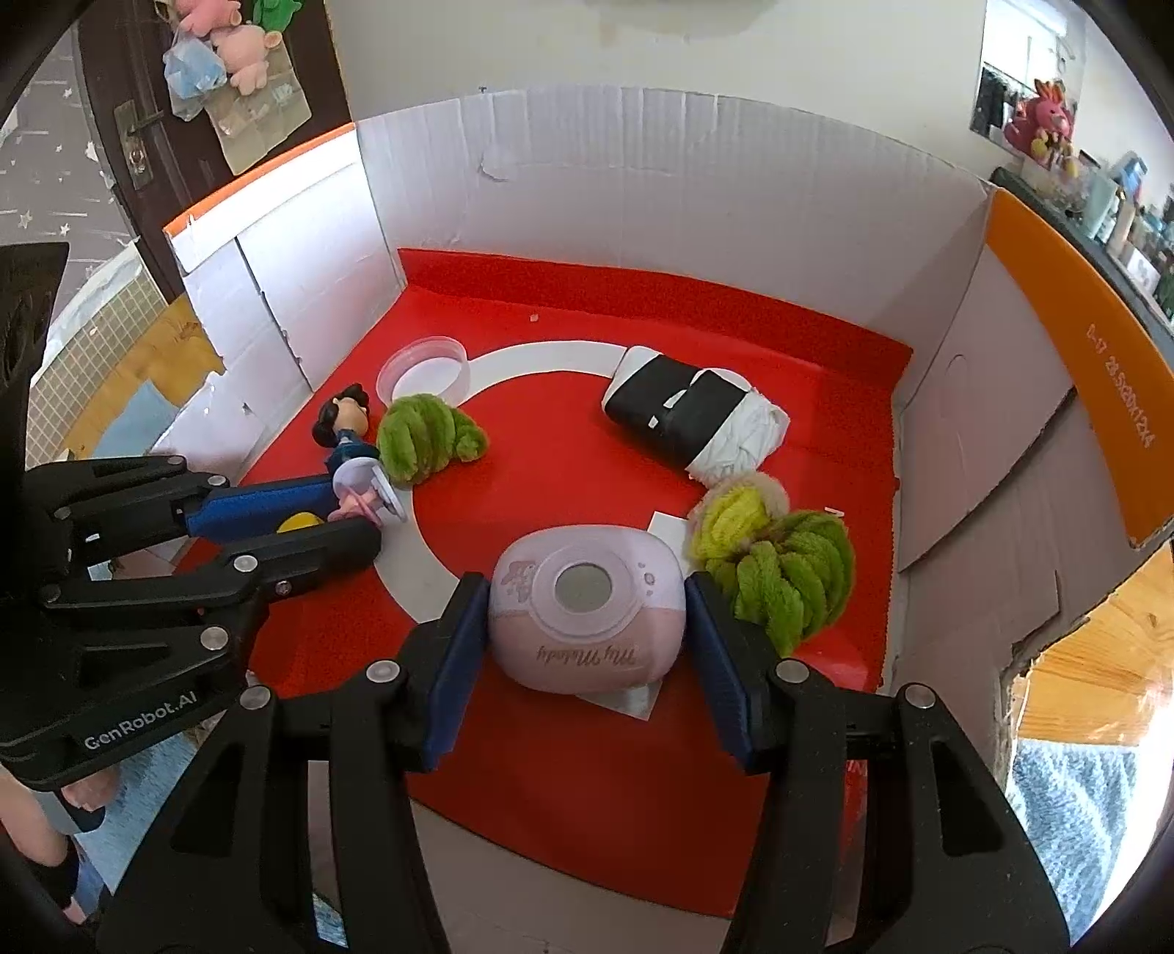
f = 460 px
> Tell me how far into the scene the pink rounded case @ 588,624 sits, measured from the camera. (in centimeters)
10 centimeters.
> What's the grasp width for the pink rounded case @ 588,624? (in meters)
0.05 meters.
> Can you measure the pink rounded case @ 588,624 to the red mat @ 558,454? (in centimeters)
7 centimeters.
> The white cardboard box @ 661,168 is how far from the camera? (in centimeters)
14 centimeters.
